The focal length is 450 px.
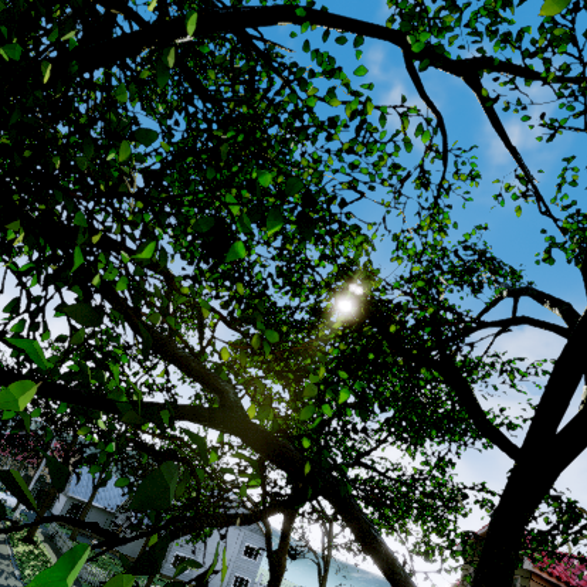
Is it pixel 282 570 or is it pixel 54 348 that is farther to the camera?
pixel 282 570

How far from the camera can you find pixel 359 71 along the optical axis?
28.2 ft

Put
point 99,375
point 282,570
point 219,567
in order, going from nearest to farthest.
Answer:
point 99,375, point 282,570, point 219,567

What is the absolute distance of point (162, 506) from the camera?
3.27 ft

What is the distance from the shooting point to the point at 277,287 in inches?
417

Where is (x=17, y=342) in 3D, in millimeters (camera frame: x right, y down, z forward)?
(-880, 156, 1330)

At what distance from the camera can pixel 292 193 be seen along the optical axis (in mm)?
2604

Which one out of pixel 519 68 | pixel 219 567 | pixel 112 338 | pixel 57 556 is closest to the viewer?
pixel 112 338

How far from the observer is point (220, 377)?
4124mm

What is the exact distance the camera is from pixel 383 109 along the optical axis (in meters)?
9.47

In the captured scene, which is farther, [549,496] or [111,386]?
[549,496]

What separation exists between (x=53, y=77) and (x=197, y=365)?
2725 mm

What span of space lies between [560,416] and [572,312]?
3134 mm

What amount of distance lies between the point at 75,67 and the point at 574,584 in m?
18.5

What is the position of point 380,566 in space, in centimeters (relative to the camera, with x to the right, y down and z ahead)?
(93, 297, 471)

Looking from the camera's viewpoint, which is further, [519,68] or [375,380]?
[375,380]

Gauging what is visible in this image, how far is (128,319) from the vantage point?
153 inches

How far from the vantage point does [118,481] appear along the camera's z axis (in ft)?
14.7

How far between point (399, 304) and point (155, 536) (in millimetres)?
5775

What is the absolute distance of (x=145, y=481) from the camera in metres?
0.98

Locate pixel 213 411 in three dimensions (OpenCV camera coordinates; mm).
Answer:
(-698, 1030, 3733)

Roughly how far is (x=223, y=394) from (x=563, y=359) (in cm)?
473

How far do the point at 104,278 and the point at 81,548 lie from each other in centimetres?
317
